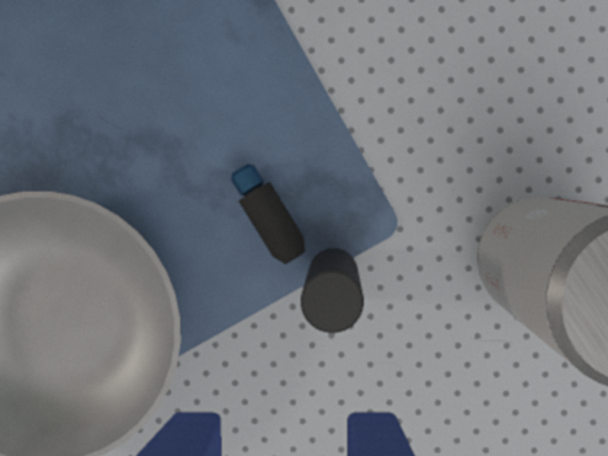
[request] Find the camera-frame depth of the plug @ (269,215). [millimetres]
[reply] About 326 mm.
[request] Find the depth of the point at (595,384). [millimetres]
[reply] About 345 mm.
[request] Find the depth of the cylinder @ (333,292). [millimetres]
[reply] About 267 mm.
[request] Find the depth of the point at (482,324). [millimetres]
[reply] About 346 mm.
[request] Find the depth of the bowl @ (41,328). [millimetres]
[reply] About 354 mm.
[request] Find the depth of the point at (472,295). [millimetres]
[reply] About 345 mm.
